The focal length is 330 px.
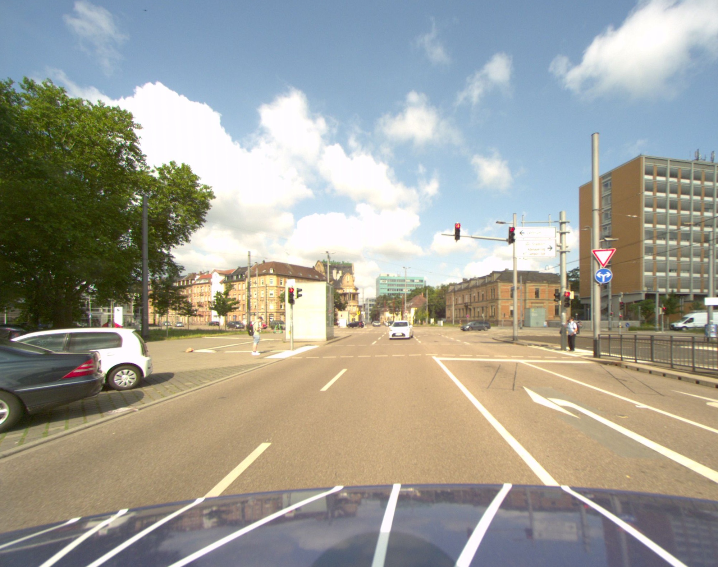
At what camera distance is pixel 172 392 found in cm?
823

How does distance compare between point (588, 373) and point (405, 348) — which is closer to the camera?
point (588, 373)

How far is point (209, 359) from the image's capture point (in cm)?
1518

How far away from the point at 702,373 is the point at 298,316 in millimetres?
20478

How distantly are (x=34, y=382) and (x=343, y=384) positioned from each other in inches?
211

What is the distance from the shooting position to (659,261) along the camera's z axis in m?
65.0

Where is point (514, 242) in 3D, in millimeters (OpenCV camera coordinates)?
(7057, -1816, 14237)

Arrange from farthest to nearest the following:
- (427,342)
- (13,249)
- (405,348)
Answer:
1. (13,249)
2. (427,342)
3. (405,348)

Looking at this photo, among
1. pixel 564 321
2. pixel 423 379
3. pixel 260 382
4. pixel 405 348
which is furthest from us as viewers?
pixel 564 321

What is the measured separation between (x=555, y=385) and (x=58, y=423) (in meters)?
10.2

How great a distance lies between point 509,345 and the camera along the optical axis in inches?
741

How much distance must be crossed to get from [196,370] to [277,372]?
3.17 metres

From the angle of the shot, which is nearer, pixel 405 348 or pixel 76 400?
pixel 76 400

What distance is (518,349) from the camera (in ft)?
53.2

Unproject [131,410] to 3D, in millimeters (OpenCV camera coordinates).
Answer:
(-4382, 2527, 6764)

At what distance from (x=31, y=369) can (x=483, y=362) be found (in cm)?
1147

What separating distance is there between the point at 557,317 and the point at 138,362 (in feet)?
278

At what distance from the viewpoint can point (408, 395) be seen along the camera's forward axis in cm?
682

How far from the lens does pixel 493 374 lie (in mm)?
8878

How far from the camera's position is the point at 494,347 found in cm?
1771

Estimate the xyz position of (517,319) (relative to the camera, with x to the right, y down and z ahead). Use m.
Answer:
(37.83, 8.55, 72.77)

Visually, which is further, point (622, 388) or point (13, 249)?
point (13, 249)

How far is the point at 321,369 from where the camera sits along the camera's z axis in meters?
10.9
